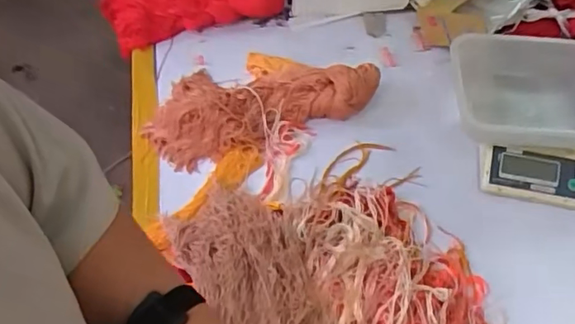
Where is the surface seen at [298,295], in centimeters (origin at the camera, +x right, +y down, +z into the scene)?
(1.5, 17.5, 69.0)

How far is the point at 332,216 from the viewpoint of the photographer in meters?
0.766

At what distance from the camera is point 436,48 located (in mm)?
1027

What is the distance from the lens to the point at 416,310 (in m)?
0.718

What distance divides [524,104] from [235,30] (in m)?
0.552

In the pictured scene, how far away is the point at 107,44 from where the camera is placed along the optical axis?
6.621 feet

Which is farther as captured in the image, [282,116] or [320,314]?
[282,116]

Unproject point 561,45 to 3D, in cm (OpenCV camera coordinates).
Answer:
(45.2, -19.2, 86.8)

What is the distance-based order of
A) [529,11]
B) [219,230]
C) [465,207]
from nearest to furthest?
[219,230] → [465,207] → [529,11]

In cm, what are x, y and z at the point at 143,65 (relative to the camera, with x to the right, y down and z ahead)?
(-27.4, -18.3, 100.0)

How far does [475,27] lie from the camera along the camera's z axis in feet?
3.112

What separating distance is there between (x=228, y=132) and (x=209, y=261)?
23.6 centimetres

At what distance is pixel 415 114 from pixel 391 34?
213 millimetres

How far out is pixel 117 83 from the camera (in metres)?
2.049

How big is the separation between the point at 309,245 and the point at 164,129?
1.051ft

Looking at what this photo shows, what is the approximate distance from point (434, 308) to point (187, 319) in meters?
0.453

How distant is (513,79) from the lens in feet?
2.949

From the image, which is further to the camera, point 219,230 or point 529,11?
point 529,11

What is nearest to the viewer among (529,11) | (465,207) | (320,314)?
(320,314)

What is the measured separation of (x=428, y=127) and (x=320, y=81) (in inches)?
8.13

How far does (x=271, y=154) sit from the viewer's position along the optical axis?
2.904ft

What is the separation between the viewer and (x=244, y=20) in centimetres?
104.5

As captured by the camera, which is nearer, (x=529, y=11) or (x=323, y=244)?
(x=323, y=244)
